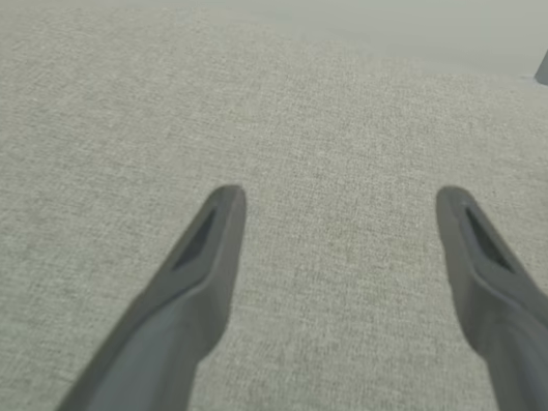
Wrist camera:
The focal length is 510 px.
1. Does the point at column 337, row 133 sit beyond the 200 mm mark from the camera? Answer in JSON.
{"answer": true}
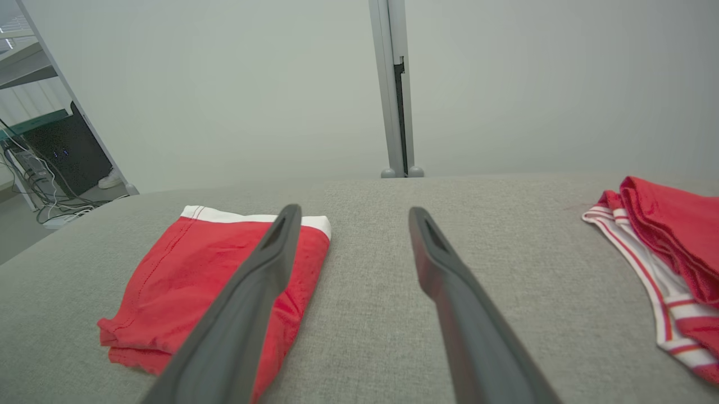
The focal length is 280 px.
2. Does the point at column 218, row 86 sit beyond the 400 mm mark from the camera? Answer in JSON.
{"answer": true}
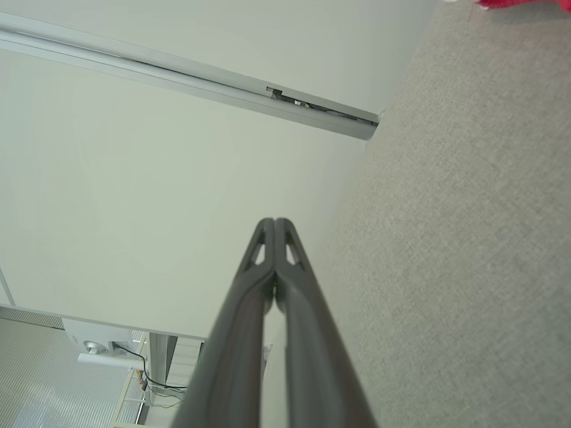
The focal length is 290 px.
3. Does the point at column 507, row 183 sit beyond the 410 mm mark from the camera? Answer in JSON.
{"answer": false}
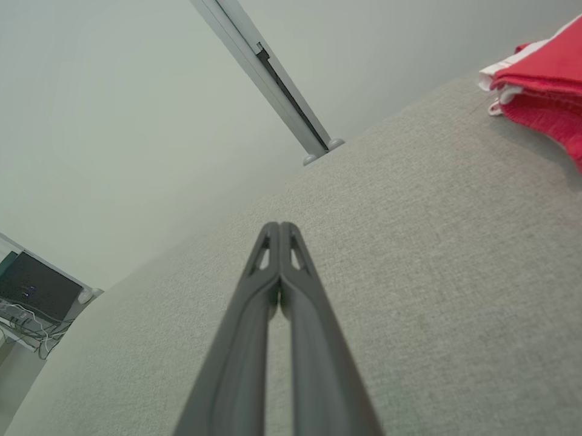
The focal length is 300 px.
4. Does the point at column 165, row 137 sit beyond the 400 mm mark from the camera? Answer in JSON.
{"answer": true}
